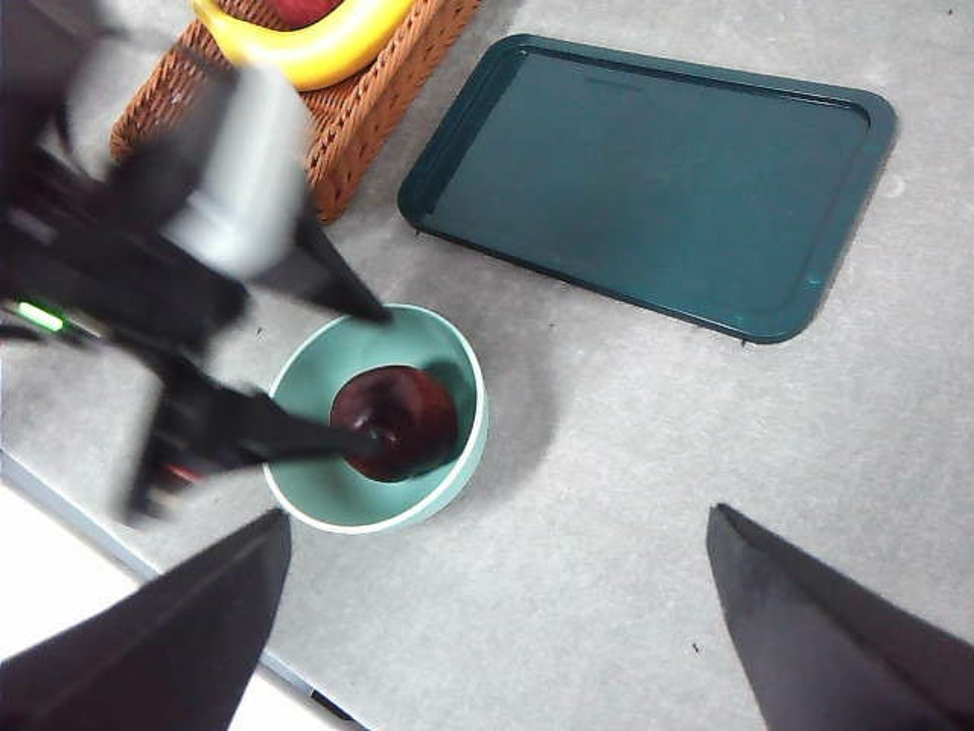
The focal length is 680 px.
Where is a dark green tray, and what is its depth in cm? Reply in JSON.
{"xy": [691, 191], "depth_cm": 39.5}
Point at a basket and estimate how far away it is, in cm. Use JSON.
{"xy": [356, 113], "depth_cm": 42.1}
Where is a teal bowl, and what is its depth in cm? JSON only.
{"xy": [329, 495], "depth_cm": 34.5}
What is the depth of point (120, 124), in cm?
48.5
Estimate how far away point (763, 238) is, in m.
0.37
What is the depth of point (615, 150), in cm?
42.4
